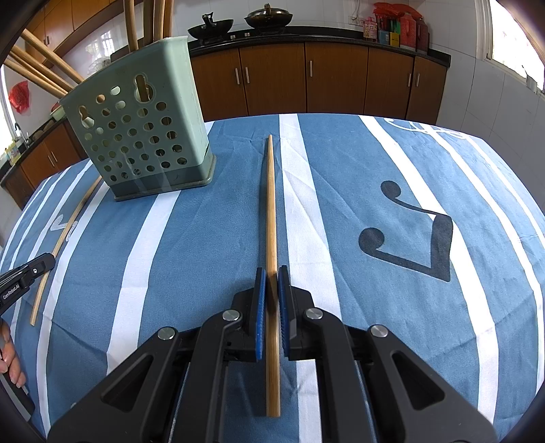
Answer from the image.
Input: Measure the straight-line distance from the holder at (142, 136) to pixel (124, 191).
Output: I get 8.2 cm.
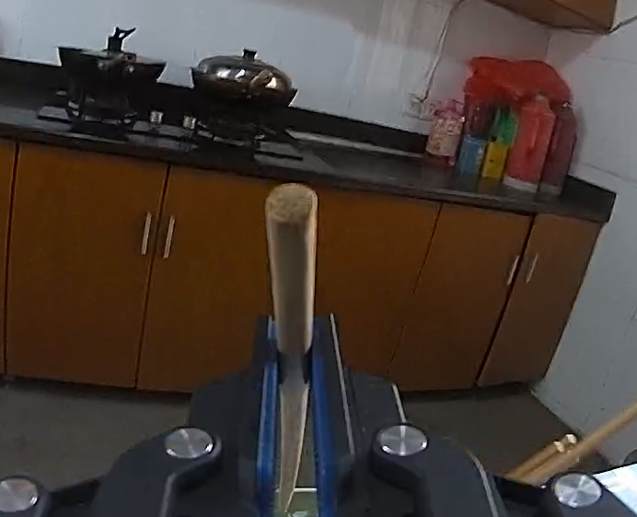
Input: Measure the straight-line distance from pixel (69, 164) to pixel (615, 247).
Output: I get 181.1 cm.
